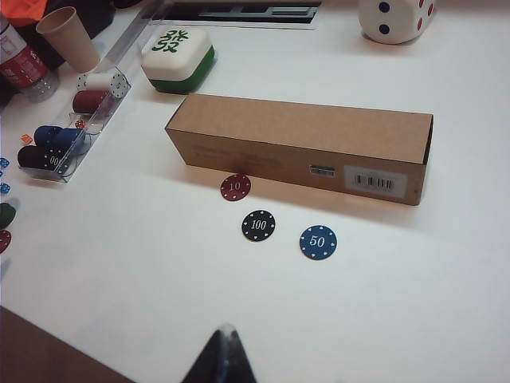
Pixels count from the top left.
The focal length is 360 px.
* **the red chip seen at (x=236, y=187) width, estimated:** 4 cm
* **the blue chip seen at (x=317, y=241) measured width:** 4 cm
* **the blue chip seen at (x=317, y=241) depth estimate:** 38 cm
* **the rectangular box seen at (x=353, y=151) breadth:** 9 cm
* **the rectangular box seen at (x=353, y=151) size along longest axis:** 29 cm
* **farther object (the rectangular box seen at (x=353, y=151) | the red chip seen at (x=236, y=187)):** The red chip
